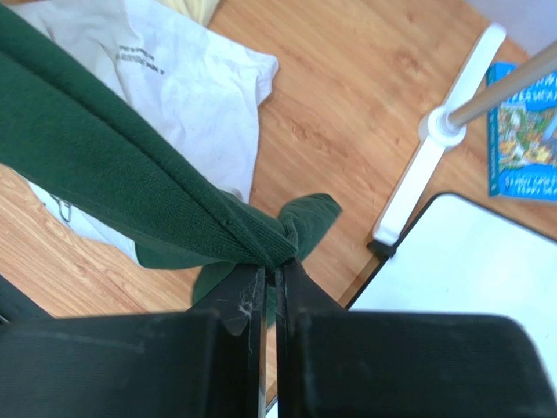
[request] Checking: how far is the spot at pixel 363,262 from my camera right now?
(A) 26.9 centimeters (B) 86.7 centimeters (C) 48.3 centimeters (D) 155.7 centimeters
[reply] C
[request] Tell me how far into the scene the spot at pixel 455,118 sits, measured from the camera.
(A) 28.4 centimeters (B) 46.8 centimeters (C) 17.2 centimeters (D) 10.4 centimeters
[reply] B
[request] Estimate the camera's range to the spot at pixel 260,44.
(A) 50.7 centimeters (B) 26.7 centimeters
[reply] A
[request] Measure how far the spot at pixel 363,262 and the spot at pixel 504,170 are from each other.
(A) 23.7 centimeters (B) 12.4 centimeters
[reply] A
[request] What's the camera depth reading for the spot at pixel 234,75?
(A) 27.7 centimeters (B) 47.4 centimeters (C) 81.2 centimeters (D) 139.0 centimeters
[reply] B
